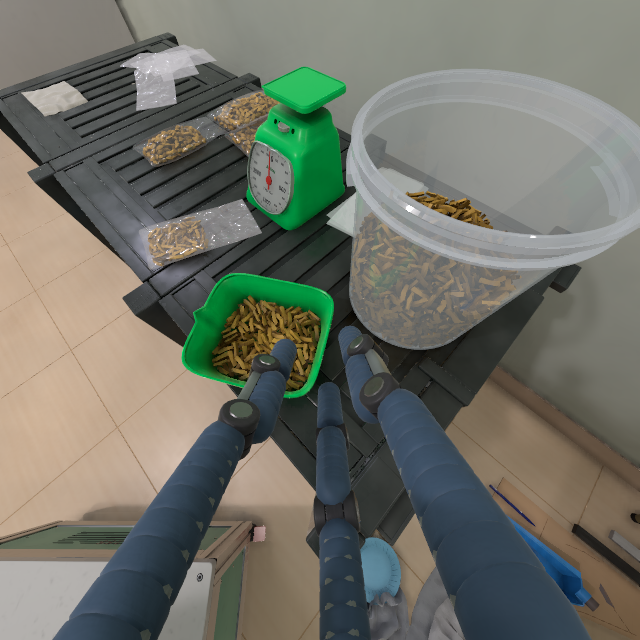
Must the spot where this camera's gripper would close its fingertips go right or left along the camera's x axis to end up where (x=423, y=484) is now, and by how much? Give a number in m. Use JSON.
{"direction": "right", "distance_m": 0.021}

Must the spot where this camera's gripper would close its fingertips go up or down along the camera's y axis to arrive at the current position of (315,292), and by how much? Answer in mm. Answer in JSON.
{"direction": "up", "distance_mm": 62}

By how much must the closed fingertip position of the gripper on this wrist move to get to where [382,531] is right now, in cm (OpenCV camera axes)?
(5.6, 16.0, 6.3)

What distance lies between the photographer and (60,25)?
96.5 centimetres

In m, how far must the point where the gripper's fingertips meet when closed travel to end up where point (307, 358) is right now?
0.12

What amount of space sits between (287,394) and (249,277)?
0.466 ft

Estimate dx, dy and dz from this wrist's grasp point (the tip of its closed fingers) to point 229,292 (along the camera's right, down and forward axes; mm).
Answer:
(-109, -64, 135)

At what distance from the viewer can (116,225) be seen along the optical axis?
402mm

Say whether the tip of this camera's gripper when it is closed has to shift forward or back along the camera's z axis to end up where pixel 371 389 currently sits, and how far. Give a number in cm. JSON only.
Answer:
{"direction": "back", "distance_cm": 7.5}

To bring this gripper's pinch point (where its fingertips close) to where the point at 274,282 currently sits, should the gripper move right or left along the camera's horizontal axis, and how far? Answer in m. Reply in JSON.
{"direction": "left", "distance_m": 0.053}

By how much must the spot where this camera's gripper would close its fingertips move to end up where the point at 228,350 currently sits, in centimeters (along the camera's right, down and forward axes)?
(-10.7, 0.4, 12.6)

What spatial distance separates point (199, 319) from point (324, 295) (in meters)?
0.14

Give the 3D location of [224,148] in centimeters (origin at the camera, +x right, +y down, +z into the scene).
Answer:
(-18.4, -33.1, 48.5)

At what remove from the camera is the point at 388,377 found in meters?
0.09

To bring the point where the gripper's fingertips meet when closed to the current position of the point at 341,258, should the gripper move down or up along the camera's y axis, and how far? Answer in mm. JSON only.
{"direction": "up", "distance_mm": 120}

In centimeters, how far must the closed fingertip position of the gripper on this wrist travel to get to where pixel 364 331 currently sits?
15.6

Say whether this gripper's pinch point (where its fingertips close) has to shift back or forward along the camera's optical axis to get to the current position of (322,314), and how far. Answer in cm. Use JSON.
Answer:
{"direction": "forward", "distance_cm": 13.2}

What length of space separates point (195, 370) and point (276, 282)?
12.4 cm

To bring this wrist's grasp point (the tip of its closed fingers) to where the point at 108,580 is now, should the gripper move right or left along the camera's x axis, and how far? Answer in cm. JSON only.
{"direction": "left", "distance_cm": 4.0}

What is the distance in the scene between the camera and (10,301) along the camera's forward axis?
42.59 inches
